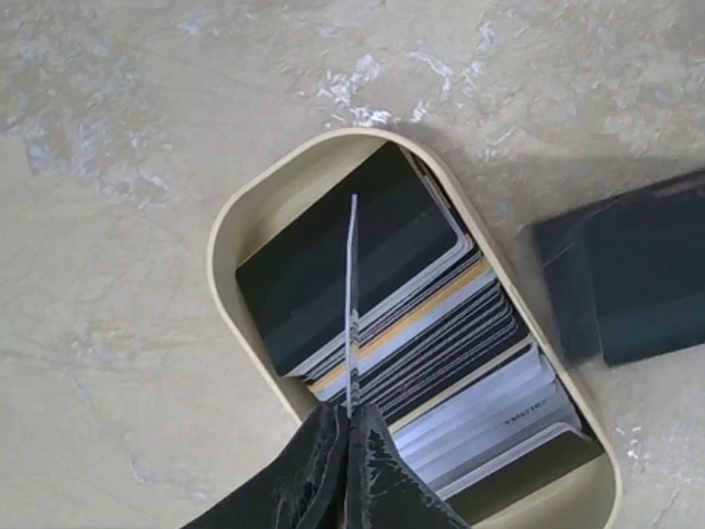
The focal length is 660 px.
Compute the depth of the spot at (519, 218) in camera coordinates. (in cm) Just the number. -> 27.0
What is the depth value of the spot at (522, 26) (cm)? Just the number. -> 25.8
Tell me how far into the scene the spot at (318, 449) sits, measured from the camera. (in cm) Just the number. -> 10.8
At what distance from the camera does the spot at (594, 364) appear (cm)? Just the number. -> 27.3
